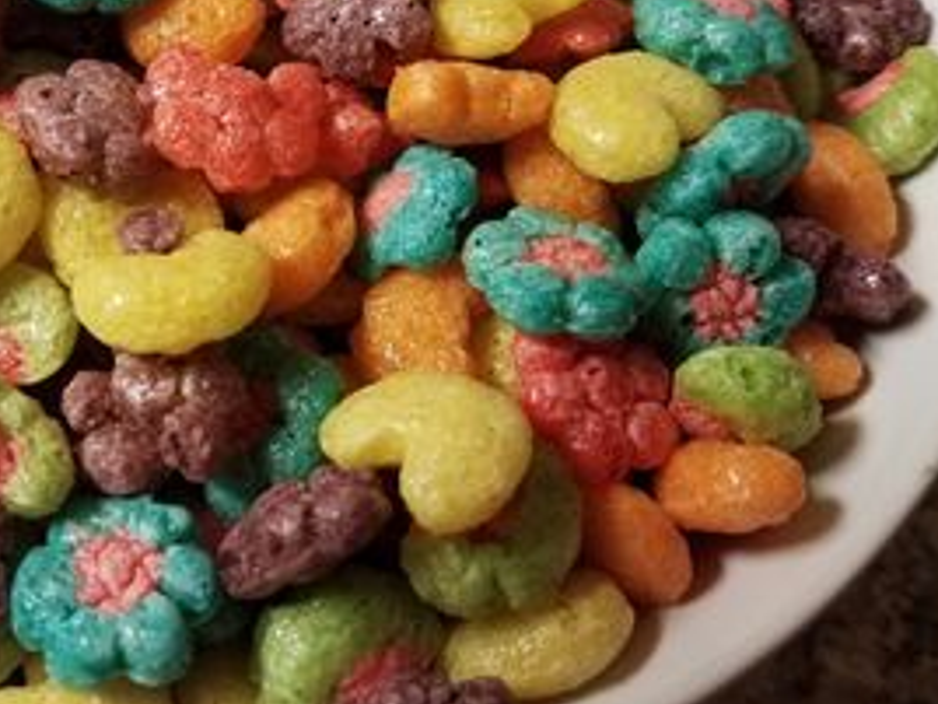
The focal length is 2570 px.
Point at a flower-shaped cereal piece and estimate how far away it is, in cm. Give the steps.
Location: (117, 593)
Edge pixels: (15, 635), (208, 555)
Apparent size = √((208 − 15)² + (635 − 555)²) = 209 px
Real size ≈ 1.6 cm
Depth = focal length × real size / apparent size = 2570 × 1.6 / 209 = 19.7 cm
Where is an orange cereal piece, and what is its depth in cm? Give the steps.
Location: (467, 103)
Edge pixels: (390, 103), (551, 103)
Apparent size = 551 − 390 = 161 px
Real size ≈ 1.3 cm
Depth = focal length × real size / apparent size = 2570 × 1.3 / 161 = 20.8 cm
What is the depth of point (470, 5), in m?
0.211
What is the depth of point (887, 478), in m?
0.200
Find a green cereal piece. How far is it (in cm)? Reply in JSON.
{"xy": [330, 646], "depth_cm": 19.1}
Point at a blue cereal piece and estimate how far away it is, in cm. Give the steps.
Location: (729, 169)
Edge pixels: (638, 218), (806, 131)
Apparent size = √((806 − 638)² + (218 − 131)²) = 189 px
Real size ≈ 1.5 cm
Depth = focal length × real size / apparent size = 2570 × 1.5 / 189 = 20.4 cm
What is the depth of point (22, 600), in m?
0.195
